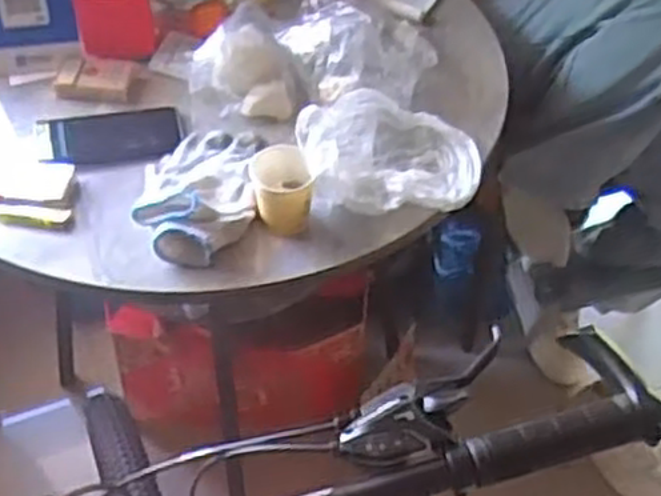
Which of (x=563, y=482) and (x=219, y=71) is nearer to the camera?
(x=219, y=71)

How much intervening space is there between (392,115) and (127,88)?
1.052ft

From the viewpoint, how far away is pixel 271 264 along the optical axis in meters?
0.956

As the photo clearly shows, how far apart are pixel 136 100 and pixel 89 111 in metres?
0.057

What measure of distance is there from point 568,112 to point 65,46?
681mm

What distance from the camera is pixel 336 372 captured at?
1.461m

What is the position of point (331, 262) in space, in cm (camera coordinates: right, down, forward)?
(0.1, 1.5, 96.2)

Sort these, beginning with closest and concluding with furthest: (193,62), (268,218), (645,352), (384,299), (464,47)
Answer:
(268,218)
(193,62)
(464,47)
(384,299)
(645,352)

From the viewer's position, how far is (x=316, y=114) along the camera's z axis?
102.0cm

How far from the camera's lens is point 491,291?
1.696 metres

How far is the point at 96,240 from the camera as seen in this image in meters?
0.971

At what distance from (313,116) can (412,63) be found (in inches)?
7.58

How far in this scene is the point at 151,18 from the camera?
1.144 m

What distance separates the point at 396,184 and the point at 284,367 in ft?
1.874

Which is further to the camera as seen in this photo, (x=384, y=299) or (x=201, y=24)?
(x=384, y=299)

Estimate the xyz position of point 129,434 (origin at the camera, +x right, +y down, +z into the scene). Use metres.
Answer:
(-0.218, 0.202, 1.009)

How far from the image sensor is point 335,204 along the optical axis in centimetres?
99.6

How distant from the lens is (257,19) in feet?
3.745

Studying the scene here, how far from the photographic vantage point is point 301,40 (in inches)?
42.74

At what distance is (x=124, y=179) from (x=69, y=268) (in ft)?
0.385

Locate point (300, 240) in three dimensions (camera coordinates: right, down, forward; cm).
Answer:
(-3.3, -0.8, 100.5)

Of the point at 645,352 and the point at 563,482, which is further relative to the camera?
the point at 645,352

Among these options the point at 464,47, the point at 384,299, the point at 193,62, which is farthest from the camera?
the point at 384,299
